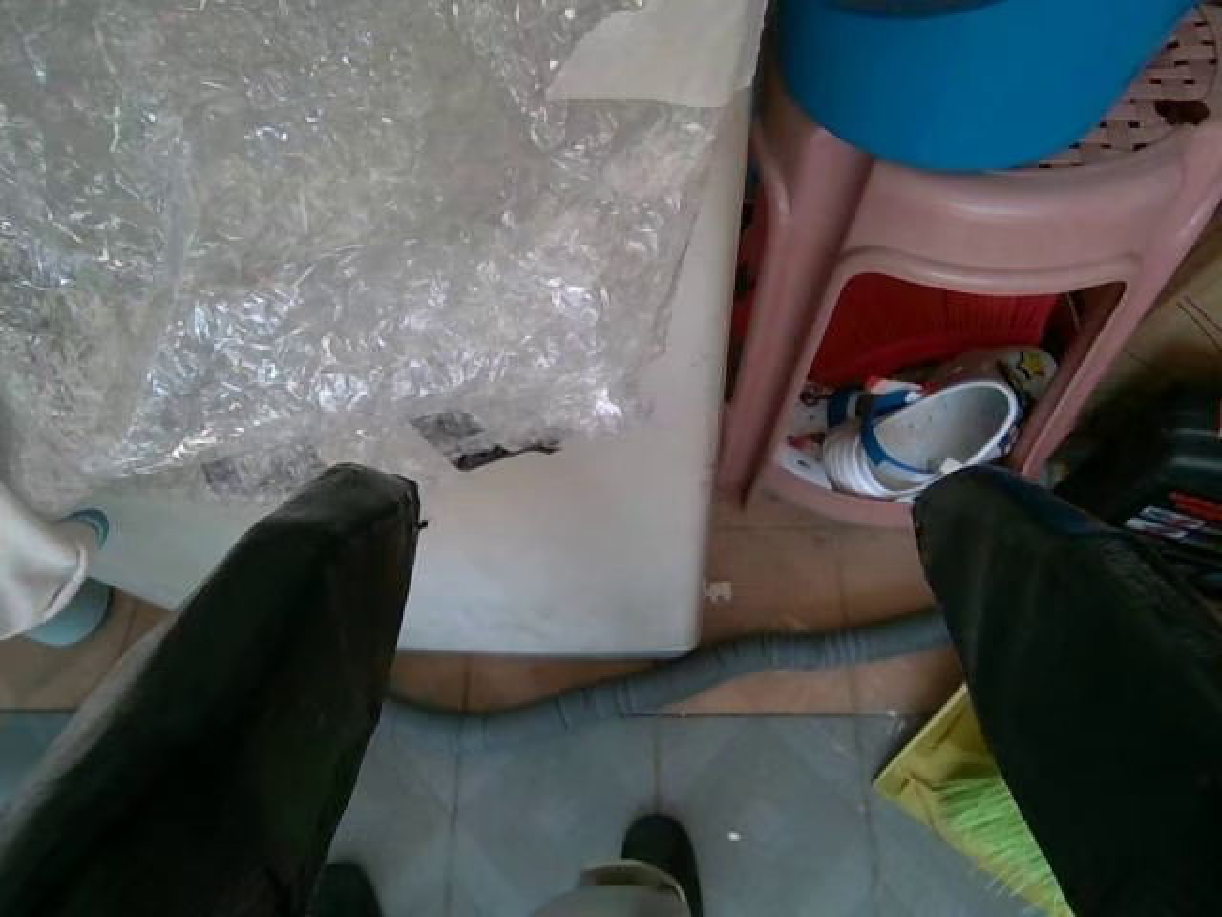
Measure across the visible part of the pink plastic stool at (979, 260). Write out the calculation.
Physical size ≈ 27.4 cm
Edge pixels: (767, 239), (1167, 279)
Size in pixels = √((1167 - 767)² + (279 - 239)²) = 402 px
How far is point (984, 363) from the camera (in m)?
0.700
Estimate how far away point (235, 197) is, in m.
0.165
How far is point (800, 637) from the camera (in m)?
0.778
